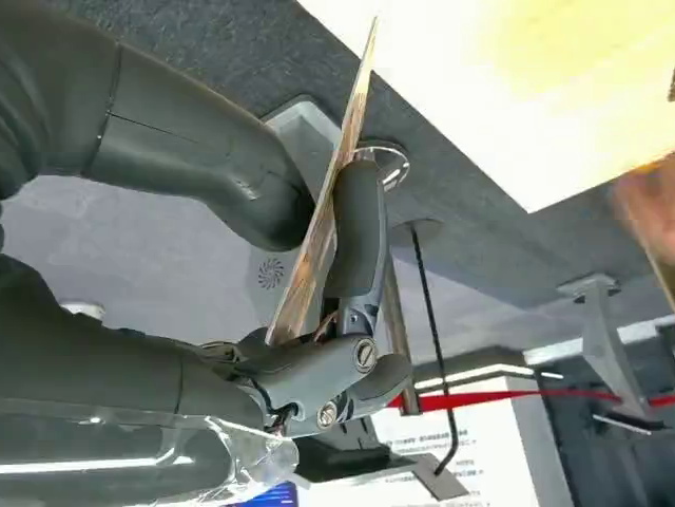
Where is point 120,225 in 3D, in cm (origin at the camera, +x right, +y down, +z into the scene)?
(-94.0, -12.1, 193.1)

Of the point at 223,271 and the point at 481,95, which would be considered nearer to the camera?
the point at 481,95

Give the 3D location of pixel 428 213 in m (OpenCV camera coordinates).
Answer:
(0.428, -0.187, 2.187)

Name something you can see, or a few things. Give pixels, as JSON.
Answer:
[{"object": "thin card", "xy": [326, 217]}]

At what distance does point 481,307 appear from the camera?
3654 millimetres

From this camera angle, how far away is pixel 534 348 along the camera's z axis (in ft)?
17.518

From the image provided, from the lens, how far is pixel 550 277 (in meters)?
3.244

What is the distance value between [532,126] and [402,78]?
5.93 inches

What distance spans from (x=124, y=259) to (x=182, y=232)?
38.8 centimetres

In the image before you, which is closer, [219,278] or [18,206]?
[18,206]

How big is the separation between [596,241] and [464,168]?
4.664 ft

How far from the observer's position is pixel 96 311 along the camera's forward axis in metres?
2.790

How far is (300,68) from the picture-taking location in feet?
4.183

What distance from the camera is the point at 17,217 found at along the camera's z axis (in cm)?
172.6

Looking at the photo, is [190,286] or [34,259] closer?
[34,259]

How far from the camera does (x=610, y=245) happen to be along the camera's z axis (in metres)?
2.914

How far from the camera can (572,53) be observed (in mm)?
352

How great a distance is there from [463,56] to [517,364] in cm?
531.2
